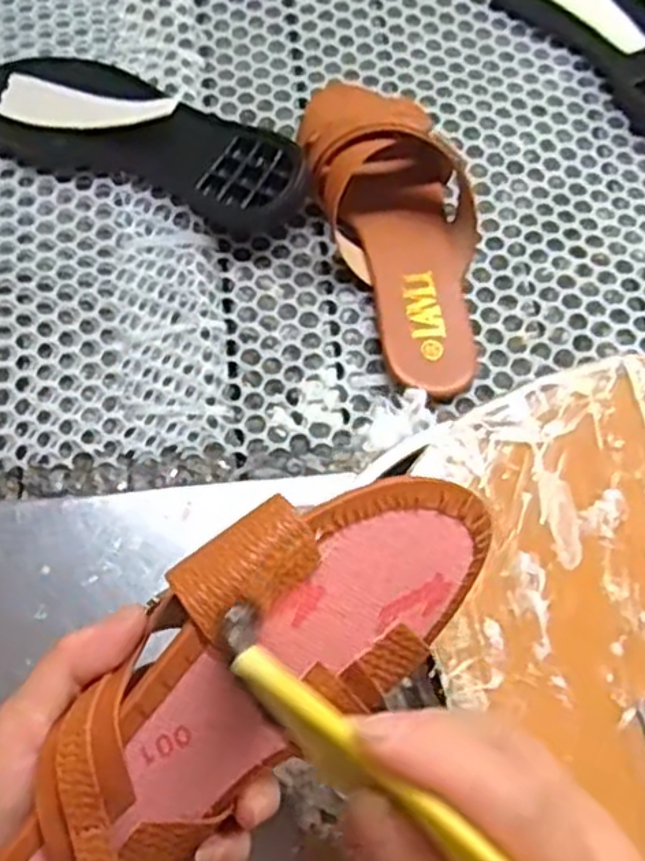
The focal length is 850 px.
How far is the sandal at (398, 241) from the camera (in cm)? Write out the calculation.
Endpoints: (337, 83), (463, 391)
Actual span ~ 20.7 cm
Span in pixels = sqrt((463 - 337)**2 + (391 - 83)**2) = 333 px
Depth = focal length * actual span / span in pixels = 850 * 20.7 / 333 = 52.8 cm
